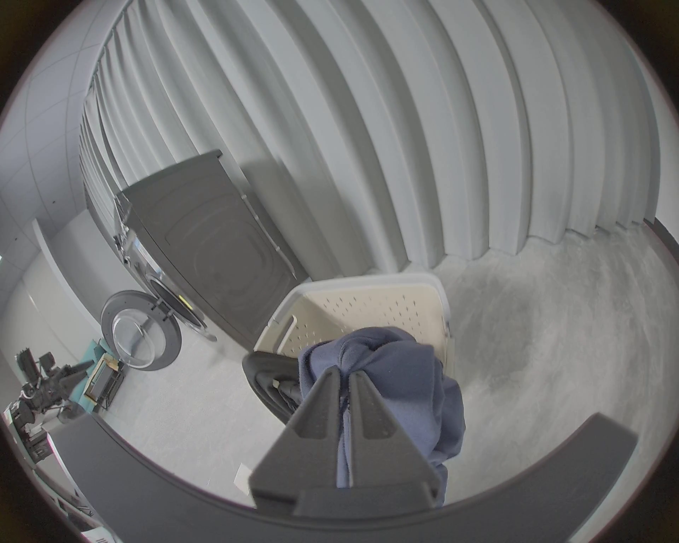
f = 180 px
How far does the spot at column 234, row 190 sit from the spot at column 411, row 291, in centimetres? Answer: 67.4
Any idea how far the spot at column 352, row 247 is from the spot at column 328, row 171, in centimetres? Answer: 36.7
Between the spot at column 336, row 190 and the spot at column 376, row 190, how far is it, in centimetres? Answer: 18.7
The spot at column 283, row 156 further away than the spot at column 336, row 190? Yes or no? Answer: no
